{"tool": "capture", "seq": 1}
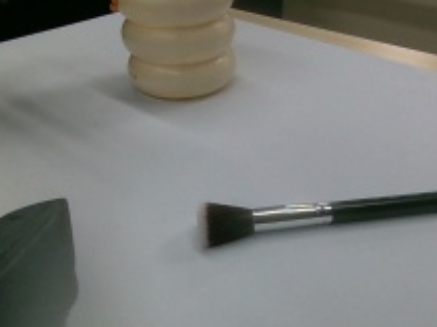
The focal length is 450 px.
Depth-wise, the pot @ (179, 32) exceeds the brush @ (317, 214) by 12.5 centimeters.
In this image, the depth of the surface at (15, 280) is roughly 6.9 centimeters.
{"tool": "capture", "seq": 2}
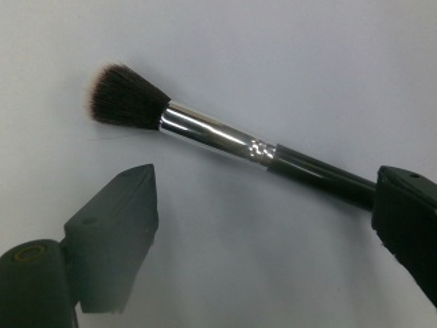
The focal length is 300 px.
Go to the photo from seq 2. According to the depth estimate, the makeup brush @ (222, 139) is 11.5 centimeters from the camera.
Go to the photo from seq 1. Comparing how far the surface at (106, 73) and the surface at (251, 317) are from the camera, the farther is the surface at (106, 73).
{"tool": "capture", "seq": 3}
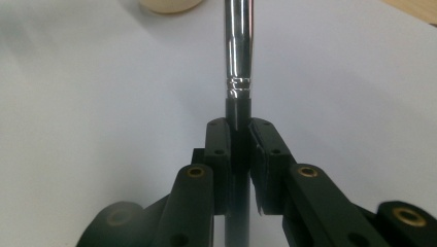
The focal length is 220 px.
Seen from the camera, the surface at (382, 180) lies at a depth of 16.3 centimeters.
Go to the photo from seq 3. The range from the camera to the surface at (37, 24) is 30.0 centimeters.
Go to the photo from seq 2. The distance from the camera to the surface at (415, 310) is 12.0 centimeters.
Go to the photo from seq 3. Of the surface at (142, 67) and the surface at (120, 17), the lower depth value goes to the surface at (142, 67).
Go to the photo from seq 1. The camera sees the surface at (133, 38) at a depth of 39.4 centimeters.
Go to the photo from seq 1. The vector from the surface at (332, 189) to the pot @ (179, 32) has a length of 18.7 centimeters.
